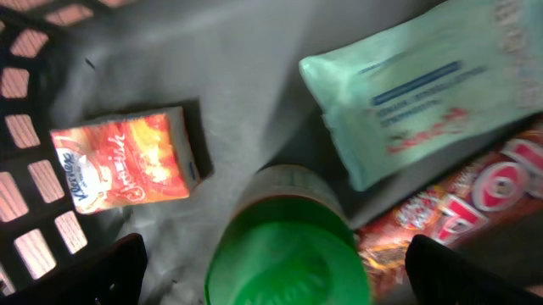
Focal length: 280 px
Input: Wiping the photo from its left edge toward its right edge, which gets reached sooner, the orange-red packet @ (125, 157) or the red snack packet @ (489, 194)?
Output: the orange-red packet
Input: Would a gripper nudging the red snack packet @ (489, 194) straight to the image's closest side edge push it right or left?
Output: right
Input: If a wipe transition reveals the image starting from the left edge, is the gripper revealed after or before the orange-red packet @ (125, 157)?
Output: after
